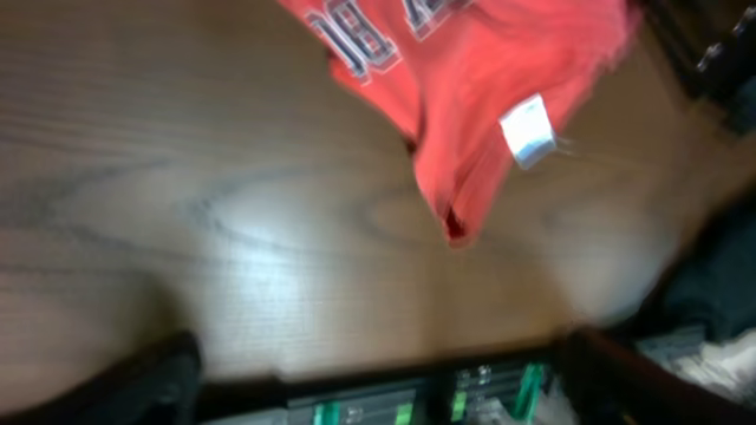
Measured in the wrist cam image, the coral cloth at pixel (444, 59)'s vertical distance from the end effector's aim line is 5.3 cm up.
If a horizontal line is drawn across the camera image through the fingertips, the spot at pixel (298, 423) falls below it.
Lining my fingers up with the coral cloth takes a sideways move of 3.9 cm right.
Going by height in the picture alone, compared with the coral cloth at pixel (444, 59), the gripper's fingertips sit lower.
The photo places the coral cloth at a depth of 23.5 cm.
